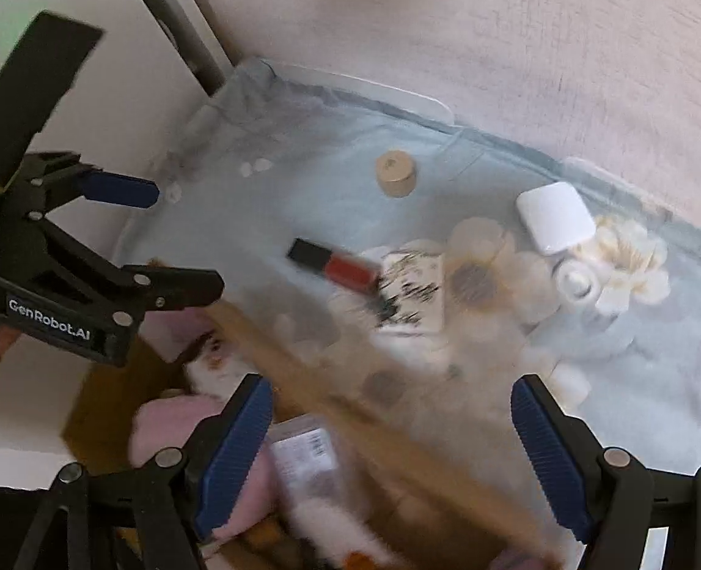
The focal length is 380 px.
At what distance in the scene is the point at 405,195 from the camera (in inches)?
12.65

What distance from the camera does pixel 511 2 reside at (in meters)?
0.181

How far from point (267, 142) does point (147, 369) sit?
0.875 ft

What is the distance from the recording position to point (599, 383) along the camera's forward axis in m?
0.228

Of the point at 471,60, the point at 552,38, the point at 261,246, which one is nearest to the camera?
the point at 552,38

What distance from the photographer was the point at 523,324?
0.855ft

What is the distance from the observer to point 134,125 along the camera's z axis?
369 mm

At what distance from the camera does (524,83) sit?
23.7cm

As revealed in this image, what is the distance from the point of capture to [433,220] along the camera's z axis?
0.308m

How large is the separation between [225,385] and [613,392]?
0.951 feet

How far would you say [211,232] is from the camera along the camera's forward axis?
365 millimetres

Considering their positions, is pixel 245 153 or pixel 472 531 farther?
pixel 245 153

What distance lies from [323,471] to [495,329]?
16.1cm

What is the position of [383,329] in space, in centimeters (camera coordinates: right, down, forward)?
(2.5, 3.5, 28.8)

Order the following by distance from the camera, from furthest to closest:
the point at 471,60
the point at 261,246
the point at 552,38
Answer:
1. the point at 261,246
2. the point at 471,60
3. the point at 552,38

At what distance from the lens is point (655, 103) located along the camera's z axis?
162mm

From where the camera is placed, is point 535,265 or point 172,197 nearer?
point 535,265

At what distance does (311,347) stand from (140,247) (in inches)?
9.56

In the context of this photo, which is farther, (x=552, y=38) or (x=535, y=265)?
(x=535, y=265)

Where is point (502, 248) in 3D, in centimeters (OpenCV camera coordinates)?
(12.3, -2.9, 28.4)

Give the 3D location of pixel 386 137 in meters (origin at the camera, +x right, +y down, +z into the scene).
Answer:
(0.033, -0.146, 0.349)

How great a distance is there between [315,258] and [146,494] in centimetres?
26.0

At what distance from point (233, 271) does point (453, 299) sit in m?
0.200
